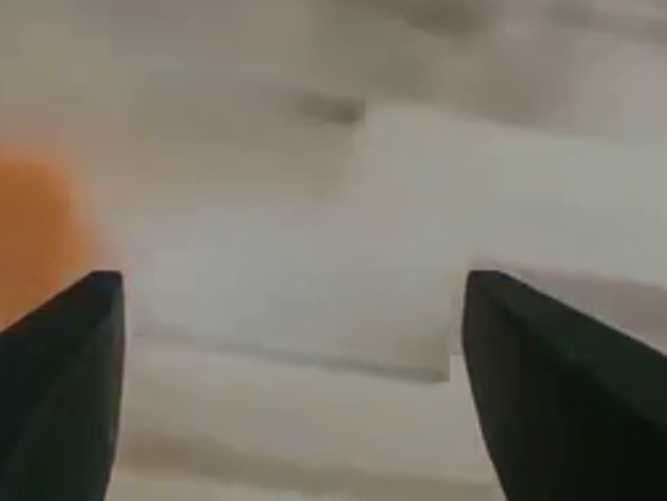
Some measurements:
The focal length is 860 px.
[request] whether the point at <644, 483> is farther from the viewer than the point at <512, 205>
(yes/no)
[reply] No.
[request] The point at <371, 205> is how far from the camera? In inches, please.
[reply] 11.1 inches from the camera.
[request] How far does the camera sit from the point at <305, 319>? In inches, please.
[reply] Its depth is about 11.2 inches.
